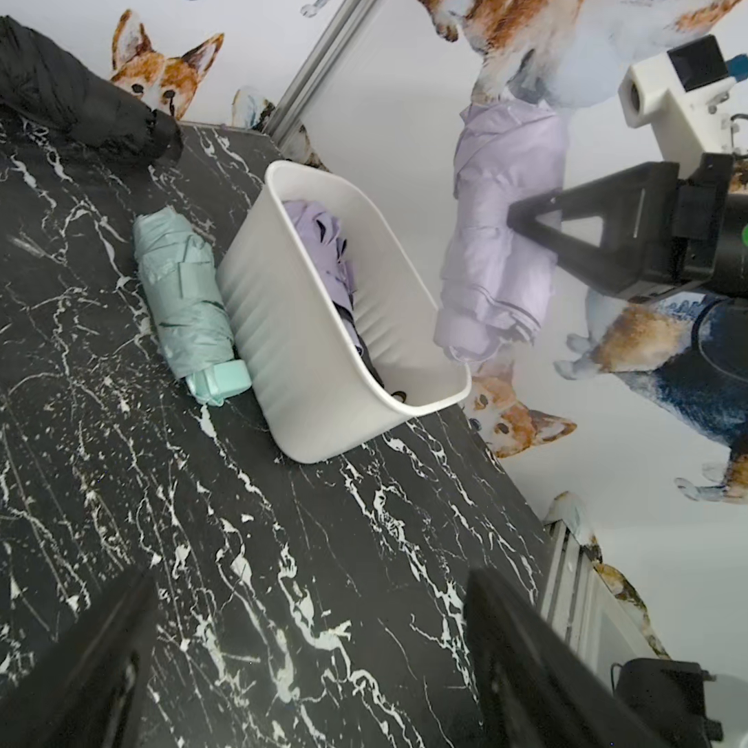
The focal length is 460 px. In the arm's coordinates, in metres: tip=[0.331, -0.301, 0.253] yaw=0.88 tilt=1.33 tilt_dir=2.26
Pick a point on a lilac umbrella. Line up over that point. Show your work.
Lilac umbrella: pixel (490, 271)
Going straight down, the gripper lands at: (29, 731)
Gap right in the image ≈ 0.150 m
Gap up in the image ≈ 0.216 m
Image right, in the arm's axes = (cos(yaw), sin(yaw)) = (cos(0.88), sin(0.88)) = (0.637, 0.771)
Image up, in the arm's axes = (-sin(yaw), cos(yaw)) = (-0.771, 0.637)
Move = gap right × image right + gap up × image up = 0.150 × (0.637, 0.771) + 0.216 × (-0.771, 0.637) = (-0.071, 0.253) m
New position = tip + move = (0.331, -0.301) + (-0.071, 0.253) = (0.260, -0.048) m
Distance to move = √((-0.071)² + 0.253²) = 0.263 m
Already lined up (within 0.02 m)? 0.263 ≥ 0.02, so no
